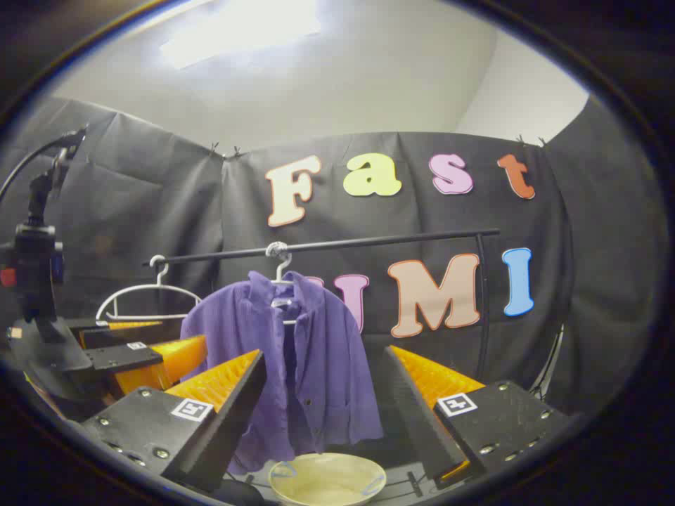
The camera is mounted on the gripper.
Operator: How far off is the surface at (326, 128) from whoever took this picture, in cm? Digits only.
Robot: 153.9
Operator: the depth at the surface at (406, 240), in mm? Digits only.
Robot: 467
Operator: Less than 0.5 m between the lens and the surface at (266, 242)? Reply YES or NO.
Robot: NO.
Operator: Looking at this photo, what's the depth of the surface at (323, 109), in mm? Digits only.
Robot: 1561
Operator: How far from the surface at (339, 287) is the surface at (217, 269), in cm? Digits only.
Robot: 48.3
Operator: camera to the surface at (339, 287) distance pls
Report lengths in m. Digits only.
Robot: 0.798
